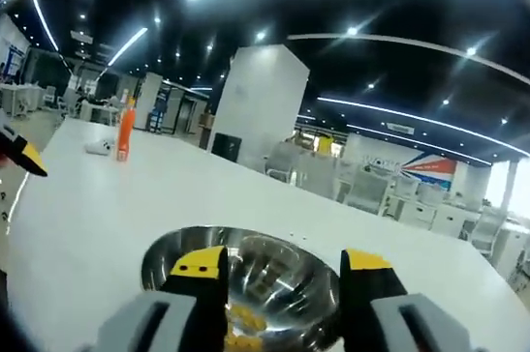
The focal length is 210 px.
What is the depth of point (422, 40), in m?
2.053
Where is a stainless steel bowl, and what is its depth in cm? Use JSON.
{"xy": [284, 291], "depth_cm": 18.6}
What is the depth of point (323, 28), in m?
2.662
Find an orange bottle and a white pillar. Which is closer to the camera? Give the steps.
Orange bottle: at (129, 117), depth ≈ 58.5 cm
White pillar: at (258, 110), depth ≈ 307.0 cm
Compare the depths: 58.5 < 307.0
Answer: orange bottle
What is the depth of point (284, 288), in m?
0.189
